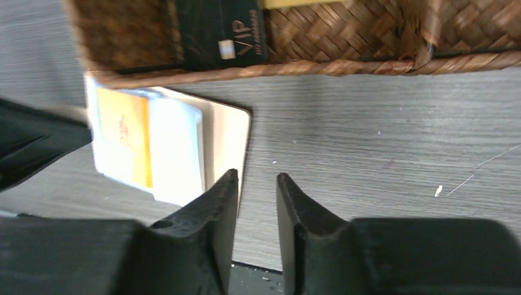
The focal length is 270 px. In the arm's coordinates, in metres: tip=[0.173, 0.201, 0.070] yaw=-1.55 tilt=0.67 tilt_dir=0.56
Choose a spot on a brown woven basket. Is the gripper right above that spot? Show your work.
Brown woven basket: at (380, 37)
Where the gripper would land: (285, 149)
Offset right in the image ~ 0.056 m
Offset up in the image ~ 0.077 m
Image right, in the arm's axes = (cos(yaw), sin(yaw)) = (cos(-1.55), sin(-1.55)) = (0.021, -1.000)
Image up, in the arm's axes = (-sin(yaw), cos(yaw)) = (1.000, 0.021)
Move = offset right * image right + offset up * image up = 0.056 * (0.021, -1.000) + 0.077 * (1.000, 0.021) = (0.078, -0.054) m
Target = tip + move = (0.173, 0.201) + (0.078, -0.054) = (0.251, 0.147) m
Distance to move = sqrt(0.078**2 + (-0.054)**2) = 0.095 m
Lined up (within 0.02 m)? 0.095 >= 0.02, so no
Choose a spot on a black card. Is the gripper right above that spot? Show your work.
Black card: at (217, 26)
Where the gripper would land: (285, 149)
Offset right in the image ~ -0.040 m
Offset up in the image ~ 0.084 m
Image right, in the arm's axes = (cos(yaw), sin(yaw)) = (cos(-1.55), sin(-1.55)) = (0.021, -1.000)
Image up, in the arm's axes = (-sin(yaw), cos(yaw)) = (1.000, 0.021)
Move = offset right * image right + offset up * image up = -0.040 * (0.021, -1.000) + 0.084 * (1.000, 0.021) = (0.083, 0.042) m
Target = tip + move = (0.173, 0.201) + (0.083, 0.042) = (0.256, 0.243) m
Distance to move = sqrt(0.083**2 + 0.042**2) = 0.093 m
Lined up (within 0.02 m)? 0.093 >= 0.02, so no
